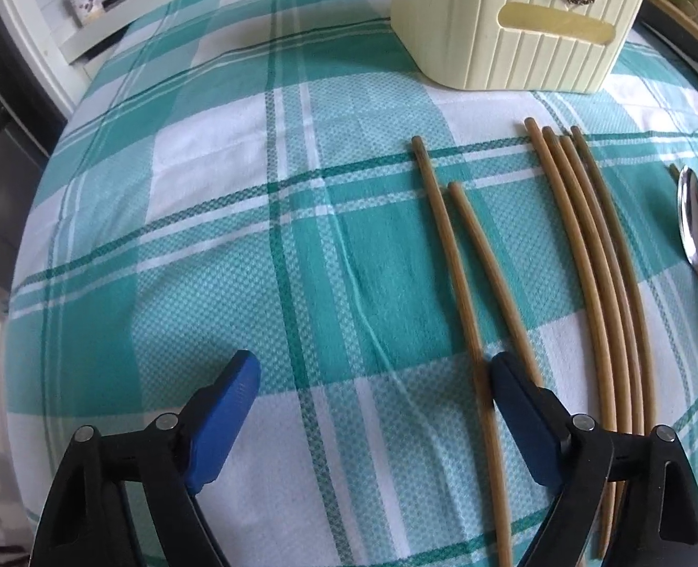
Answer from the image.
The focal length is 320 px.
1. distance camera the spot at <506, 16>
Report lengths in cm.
The photo places the spot at <506, 16> at a depth of 11.5 cm.
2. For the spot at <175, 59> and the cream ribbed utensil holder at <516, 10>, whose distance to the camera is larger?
Between the spot at <175, 59> and the cream ribbed utensil holder at <516, 10>, the object deeper in the scene is the spot at <175, 59>.
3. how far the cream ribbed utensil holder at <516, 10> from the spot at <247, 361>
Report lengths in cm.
The Euclidean distance from the cream ribbed utensil holder at <516, 10> to the spot at <247, 361> measures 21.5 cm.
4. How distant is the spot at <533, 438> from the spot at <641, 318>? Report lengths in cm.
The actual distance between the spot at <641, 318> and the spot at <533, 438> is close to 9.4 cm.
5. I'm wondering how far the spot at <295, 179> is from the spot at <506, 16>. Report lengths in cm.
The Euclidean distance from the spot at <506, 16> to the spot at <295, 179> measures 14.9 cm.
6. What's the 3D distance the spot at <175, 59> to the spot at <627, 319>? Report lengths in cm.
A straight line from the spot at <175, 59> to the spot at <627, 319> would be 40.3 cm long.
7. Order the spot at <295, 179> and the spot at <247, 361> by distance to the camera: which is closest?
Of the two, the spot at <295, 179> and the spot at <247, 361>, the one nearest the camera is the spot at <247, 361>.
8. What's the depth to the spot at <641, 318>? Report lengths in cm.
The distance from the camera to the spot at <641, 318> is 10.5 cm.
